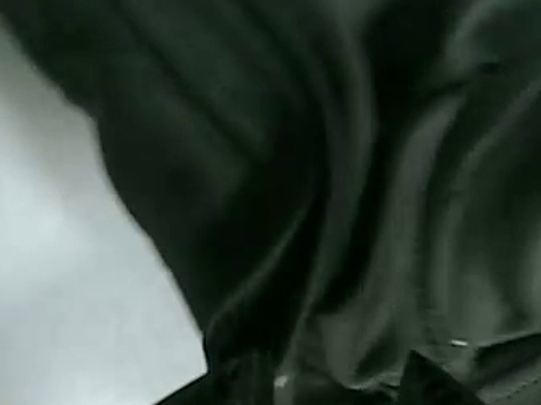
- depth from camera for the point at [136, 321]
(A) 3.8 inches
(B) 7.4 inches
(C) 14.5 inches
- B
- quick q: the point at [224, 93] under 9 inches from the cam?
(A) Yes
(B) No
- A
- From the camera's point of view, is the point at [485, 94] or the point at [73, 187] farther away?
(A) the point at [73, 187]
(B) the point at [485, 94]
- A
- How far back from the lens is the point at [185, 28]?
(A) 6.1 inches
(B) 3.3 inches
- A
- How far apart are the point at [136, 321] and the point at [255, 18] in real space, point to point?
(A) 3.2 inches
(B) 2.2 inches
- A
- Please determine how far apart the point at [485, 94] and the point at [185, 28] are.
(A) 4.7 inches
(B) 2.5 inches
- B
